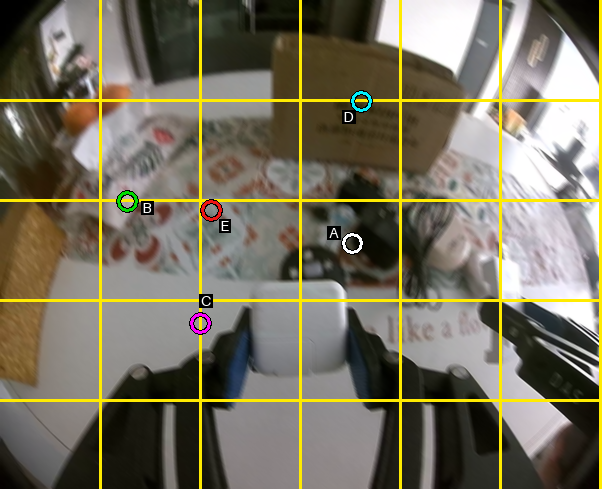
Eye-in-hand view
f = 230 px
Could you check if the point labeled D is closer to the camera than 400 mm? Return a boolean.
true

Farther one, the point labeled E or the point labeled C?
the point labeled E

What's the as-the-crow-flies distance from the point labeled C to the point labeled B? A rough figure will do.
170 mm

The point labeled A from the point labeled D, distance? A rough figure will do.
157 mm

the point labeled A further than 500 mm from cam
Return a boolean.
false

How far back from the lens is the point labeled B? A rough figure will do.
213 mm

